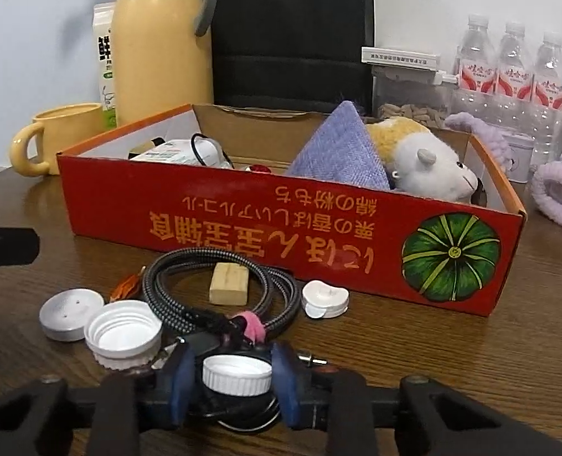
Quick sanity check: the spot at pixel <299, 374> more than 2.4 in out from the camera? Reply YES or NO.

YES.

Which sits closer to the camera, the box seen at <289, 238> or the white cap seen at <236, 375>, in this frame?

The white cap.

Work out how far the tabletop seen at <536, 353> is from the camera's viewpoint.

About 0.200 m.

